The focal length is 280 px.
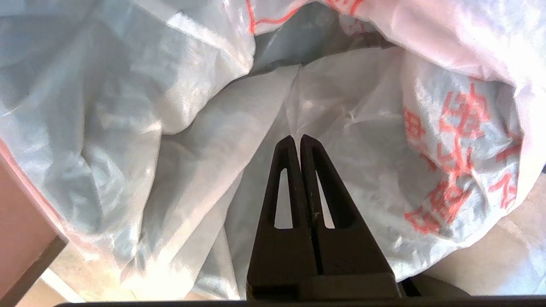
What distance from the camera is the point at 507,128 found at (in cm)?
11.5

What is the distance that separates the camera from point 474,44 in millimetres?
92

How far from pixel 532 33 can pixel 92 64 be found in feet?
0.614

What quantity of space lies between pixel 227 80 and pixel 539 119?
190mm

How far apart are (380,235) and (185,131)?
153mm

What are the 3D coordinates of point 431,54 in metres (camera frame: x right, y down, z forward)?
(0.063, -0.041, 0.109)

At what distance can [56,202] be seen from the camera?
138 millimetres

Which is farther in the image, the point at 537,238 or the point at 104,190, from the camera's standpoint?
the point at 537,238

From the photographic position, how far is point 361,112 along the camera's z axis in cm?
19.4

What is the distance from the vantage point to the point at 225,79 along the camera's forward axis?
0.725 ft

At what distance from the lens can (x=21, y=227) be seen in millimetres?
409

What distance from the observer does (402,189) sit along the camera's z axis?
16.6cm

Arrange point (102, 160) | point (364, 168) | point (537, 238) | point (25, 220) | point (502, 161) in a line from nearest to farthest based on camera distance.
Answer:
point (502, 161)
point (102, 160)
point (364, 168)
point (25, 220)
point (537, 238)

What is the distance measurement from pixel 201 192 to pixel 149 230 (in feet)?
0.125

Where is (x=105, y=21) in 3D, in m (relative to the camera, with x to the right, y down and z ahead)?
(-0.091, -0.074, 0.150)

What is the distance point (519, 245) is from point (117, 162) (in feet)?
2.398

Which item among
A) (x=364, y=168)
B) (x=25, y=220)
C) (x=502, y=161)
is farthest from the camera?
(x=25, y=220)

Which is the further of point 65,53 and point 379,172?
point 379,172

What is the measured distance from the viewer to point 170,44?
18.5cm

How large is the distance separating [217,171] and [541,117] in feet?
0.543

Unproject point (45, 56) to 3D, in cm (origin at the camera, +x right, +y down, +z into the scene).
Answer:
(-10.5, -4.7, 12.8)

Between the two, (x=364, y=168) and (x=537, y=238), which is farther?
(x=537, y=238)

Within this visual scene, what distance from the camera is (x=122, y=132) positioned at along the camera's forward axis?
15.9cm
